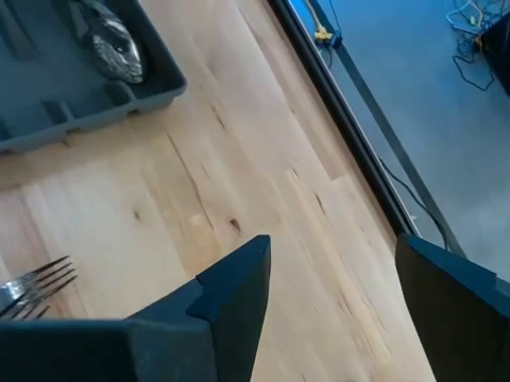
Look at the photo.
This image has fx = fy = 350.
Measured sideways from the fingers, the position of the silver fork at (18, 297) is 0.257 m left.
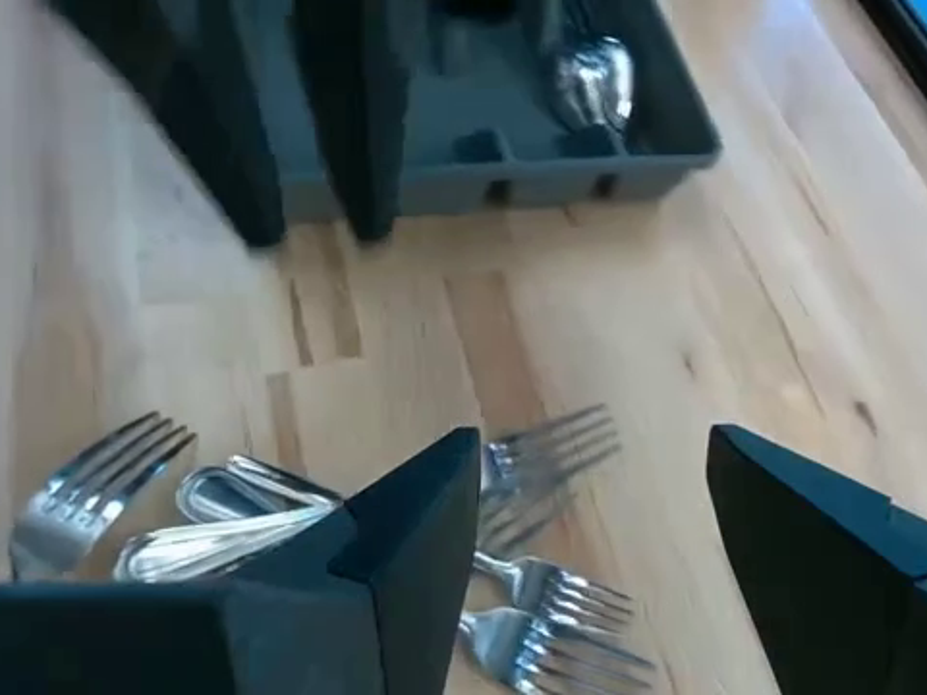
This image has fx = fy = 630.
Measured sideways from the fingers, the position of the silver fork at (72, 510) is 0.184 m left.
